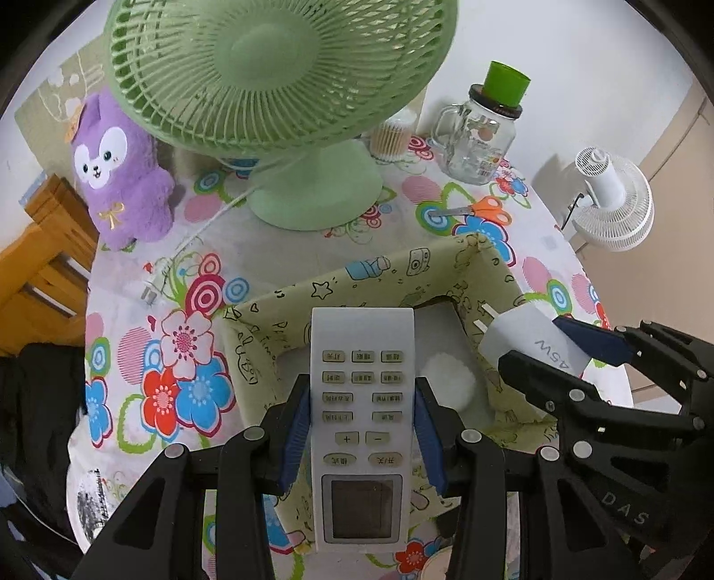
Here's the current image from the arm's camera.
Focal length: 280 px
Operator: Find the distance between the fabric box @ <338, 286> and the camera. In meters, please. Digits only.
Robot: 0.167
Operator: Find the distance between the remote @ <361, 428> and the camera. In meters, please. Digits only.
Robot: 0.105
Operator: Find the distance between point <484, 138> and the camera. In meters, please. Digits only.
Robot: 0.270
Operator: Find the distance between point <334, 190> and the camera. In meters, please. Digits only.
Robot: 0.295
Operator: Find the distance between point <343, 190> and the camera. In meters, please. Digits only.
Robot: 0.298
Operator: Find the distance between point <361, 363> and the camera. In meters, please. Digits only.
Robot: 0.110
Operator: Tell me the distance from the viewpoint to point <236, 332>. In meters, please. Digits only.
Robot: 0.151
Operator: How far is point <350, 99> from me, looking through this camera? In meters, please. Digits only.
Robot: 0.128
